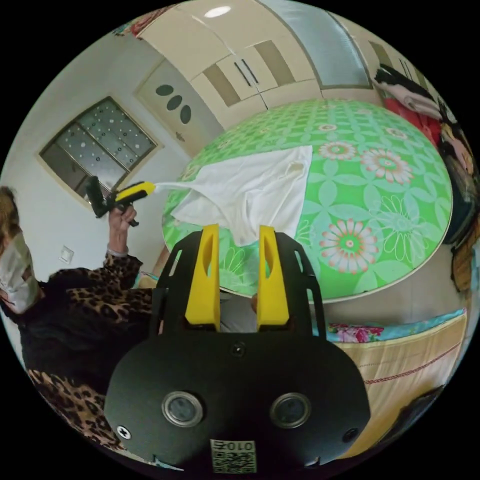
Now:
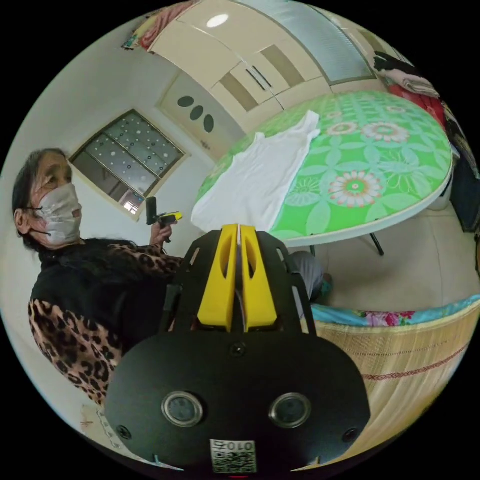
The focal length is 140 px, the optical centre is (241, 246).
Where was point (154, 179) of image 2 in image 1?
[123, 172]
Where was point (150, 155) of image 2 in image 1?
[121, 146]
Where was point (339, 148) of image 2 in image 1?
[334, 181]
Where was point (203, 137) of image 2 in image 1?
[178, 128]
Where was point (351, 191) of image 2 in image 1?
[345, 250]
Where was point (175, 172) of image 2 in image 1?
[145, 165]
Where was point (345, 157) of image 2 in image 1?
[342, 196]
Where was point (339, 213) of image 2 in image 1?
[329, 278]
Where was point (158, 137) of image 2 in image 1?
[131, 127]
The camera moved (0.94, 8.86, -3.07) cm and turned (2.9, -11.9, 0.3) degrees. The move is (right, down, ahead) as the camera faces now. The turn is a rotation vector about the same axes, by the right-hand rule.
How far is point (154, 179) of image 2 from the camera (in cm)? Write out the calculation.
In image 1: (123, 172)
Lens distortion: too large to triangulate
Depth by eye ≈ 177.3 cm
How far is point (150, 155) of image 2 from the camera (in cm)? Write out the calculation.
In image 1: (121, 146)
Lens distortion: too large to triangulate
Depth by eye ≈ 165.9 cm
